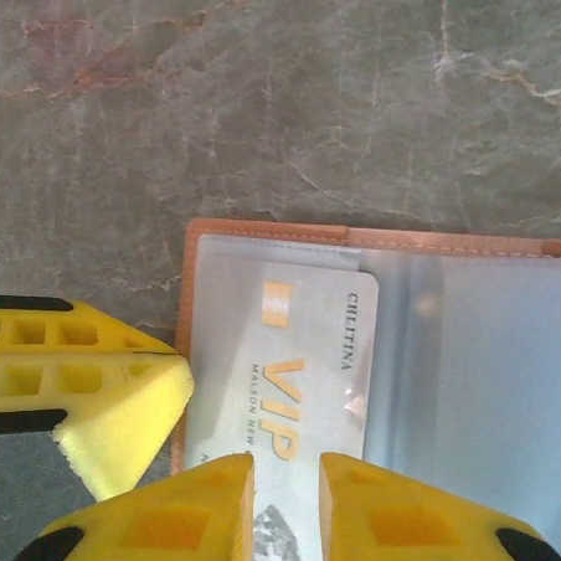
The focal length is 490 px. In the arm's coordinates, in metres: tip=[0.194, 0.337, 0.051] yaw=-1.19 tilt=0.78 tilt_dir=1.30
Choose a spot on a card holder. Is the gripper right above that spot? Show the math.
Card holder: at (257, 232)
Going straight down, the gripper lands at: (364, 439)
Offset right in the picture ≈ -0.036 m
Offset up in the picture ≈ 0.052 m
Picture right, in the arm's axes = (cos(yaw), sin(yaw)) = (cos(-1.19), sin(-1.19)) = (0.372, -0.928)
Picture up, in the arm's axes = (-sin(yaw), cos(yaw)) = (0.928, 0.372)
Move = offset right · picture right + offset up · picture up = -0.036 · (0.372, -0.928) + 0.052 · (0.928, 0.372) = (0.035, 0.053) m
Target = tip + move = (0.194, 0.337) + (0.035, 0.053) = (0.229, 0.390) m
Distance to move = √(0.035² + 0.053²) = 0.064 m
Lined up (within 0.02 m)? 0.064 ≥ 0.02, so no
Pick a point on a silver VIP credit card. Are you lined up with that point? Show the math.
Silver VIP credit card: at (307, 360)
Going straight down, the gripper lands at: (364, 439)
Offset right in the picture ≈ -0.017 m
Offset up in the picture ≈ 0.017 m
Picture right, in the arm's axes = (cos(yaw), sin(yaw)) = (cos(-1.19), sin(-1.19)) = (0.372, -0.928)
Picture up, in the arm's axes = (-sin(yaw), cos(yaw)) = (0.928, 0.372)
Move = offset right · picture right + offset up · picture up = -0.017 · (0.372, -0.928) + 0.017 · (0.928, 0.372) = (0.009, 0.022) m
Target = tip + move = (0.194, 0.337) + (0.009, 0.022) = (0.203, 0.359) m
Distance to move = √(0.009² + 0.022²) = 0.024 m
Lined up (within 0.02 m)? 0.024 ≥ 0.02, so no
